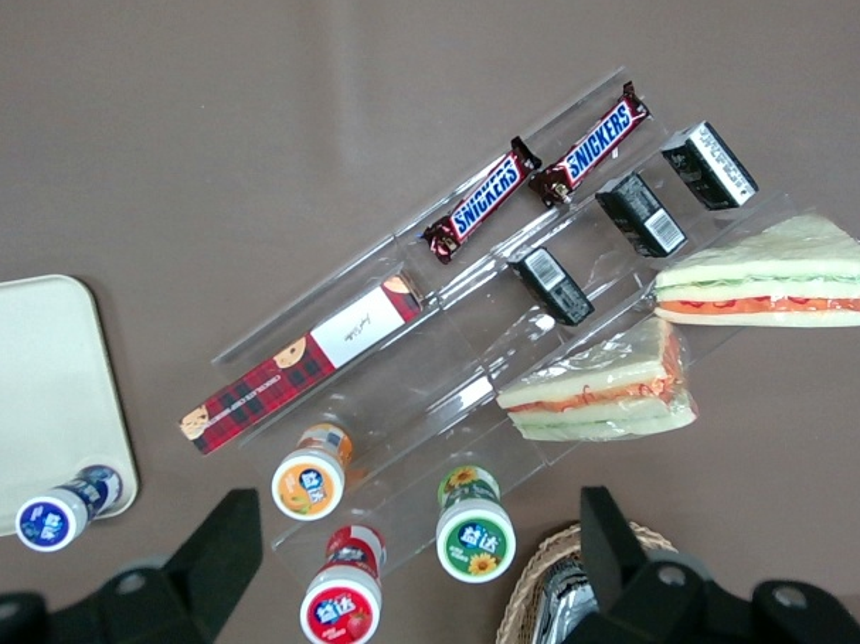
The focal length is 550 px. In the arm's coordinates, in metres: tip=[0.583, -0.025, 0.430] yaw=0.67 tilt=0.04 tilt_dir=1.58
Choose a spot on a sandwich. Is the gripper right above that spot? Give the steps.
Sandwich: pixel (798, 275)
Going straight down, the gripper lands at: (443, 316)
Offset right in the image ≈ 0.252 m
Offset up in the image ≈ 0.046 m
Image right, in the arm's axes = (cos(yaw), sin(yaw)) = (cos(0.67), sin(0.67)) = (0.784, 0.621)
Image up, in the arm's axes = (-sin(yaw), cos(yaw)) = (-0.621, 0.784)
Move = offset right × image right + offset up × image up = 0.252 × (0.784, 0.621) + 0.046 × (-0.621, 0.784) = (0.169, 0.193) m
New position = tip + move = (0.583, -0.025) + (0.169, 0.193) = (0.752, 0.168) m
Length of the move = √(0.169² + 0.193²) = 0.257 m
Lined up (within 0.02 m)? 0.257 ≥ 0.02, so no
